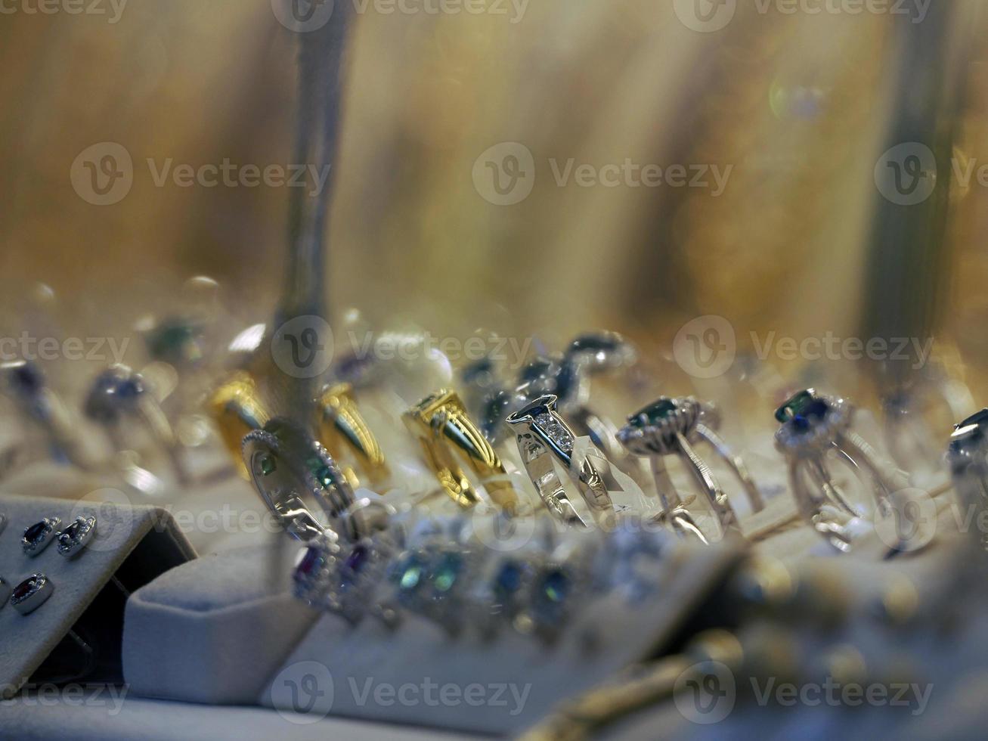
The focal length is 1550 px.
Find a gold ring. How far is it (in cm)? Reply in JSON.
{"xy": [457, 448], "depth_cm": 22.8}
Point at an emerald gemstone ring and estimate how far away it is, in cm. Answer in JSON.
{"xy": [813, 471], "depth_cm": 20.8}
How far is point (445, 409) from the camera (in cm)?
22.8
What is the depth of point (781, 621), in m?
0.16
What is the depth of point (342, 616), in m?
0.20
